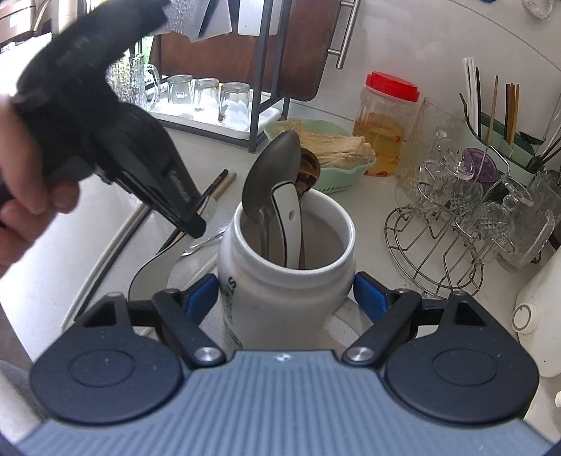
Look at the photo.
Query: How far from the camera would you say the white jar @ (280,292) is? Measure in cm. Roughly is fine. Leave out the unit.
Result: 11
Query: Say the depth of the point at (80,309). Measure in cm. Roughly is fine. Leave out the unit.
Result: 18
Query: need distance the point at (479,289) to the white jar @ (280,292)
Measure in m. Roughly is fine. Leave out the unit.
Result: 0.32
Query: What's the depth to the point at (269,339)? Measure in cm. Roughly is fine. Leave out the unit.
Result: 12
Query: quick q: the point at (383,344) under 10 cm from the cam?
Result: Yes.
